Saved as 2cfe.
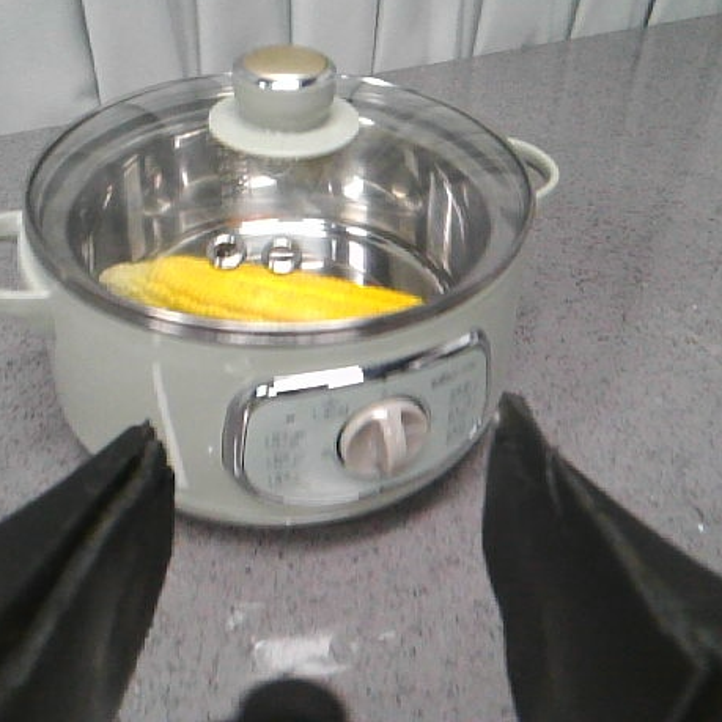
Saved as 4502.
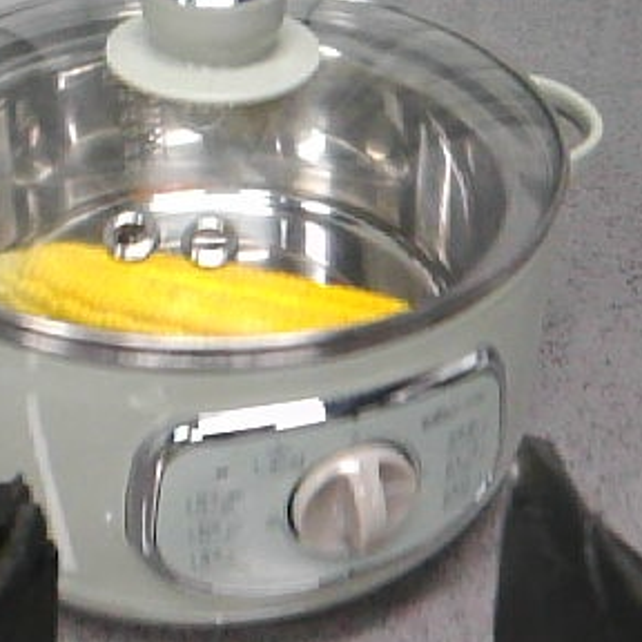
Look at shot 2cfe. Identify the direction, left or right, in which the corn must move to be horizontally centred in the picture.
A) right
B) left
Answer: A
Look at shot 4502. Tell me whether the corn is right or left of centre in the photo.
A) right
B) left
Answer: B
